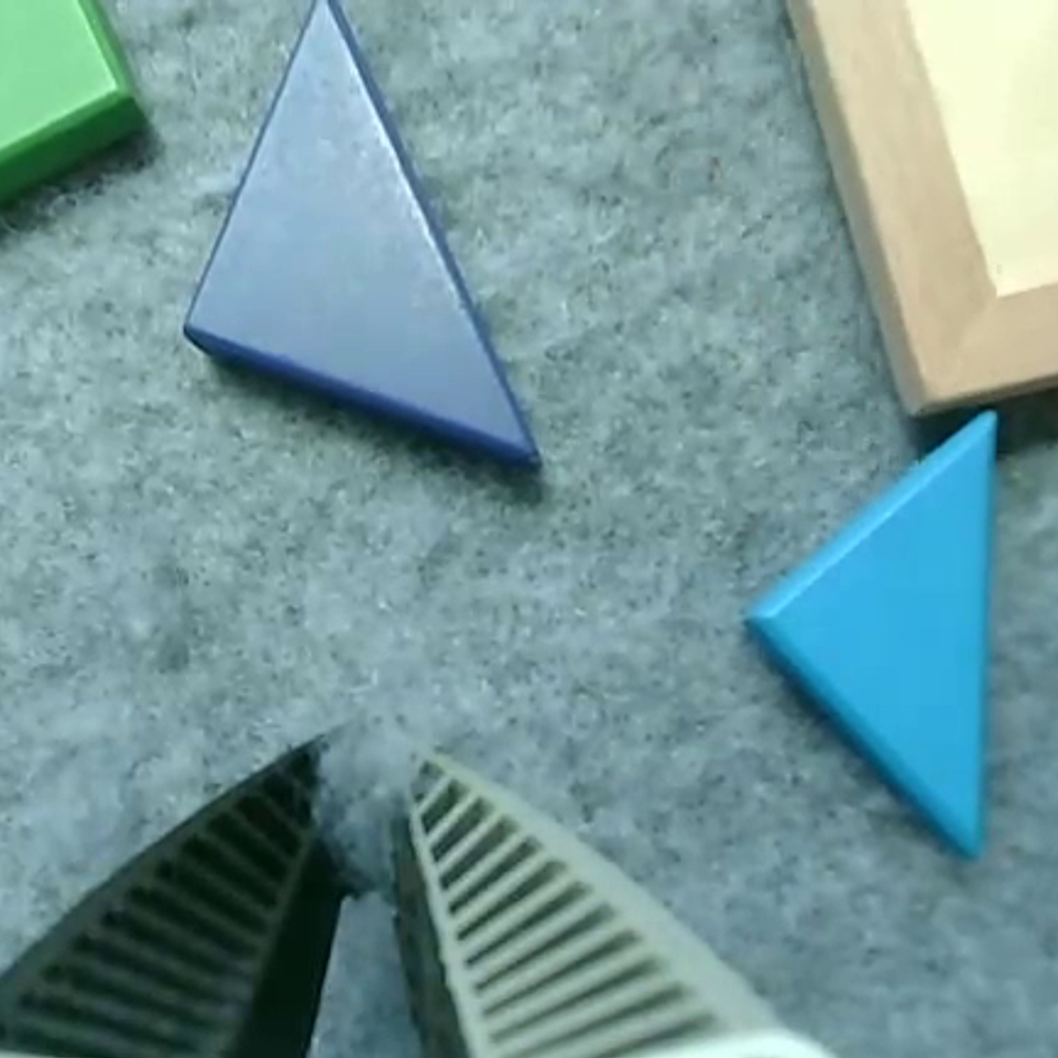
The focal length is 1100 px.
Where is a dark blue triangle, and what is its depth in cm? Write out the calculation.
Location: (348, 273)
Edge pixels: (190, 338), (436, 228)
Size in the image = √((436 − 190)² + (338 − 228)²) = 269 px
Real size ≈ 3.2 cm
Depth = focal length × real size / size in the image = 1100 × 3.2 / 269 = 13.1 cm
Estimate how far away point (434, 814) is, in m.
0.12
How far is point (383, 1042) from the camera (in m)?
0.13
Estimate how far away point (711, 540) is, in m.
0.13
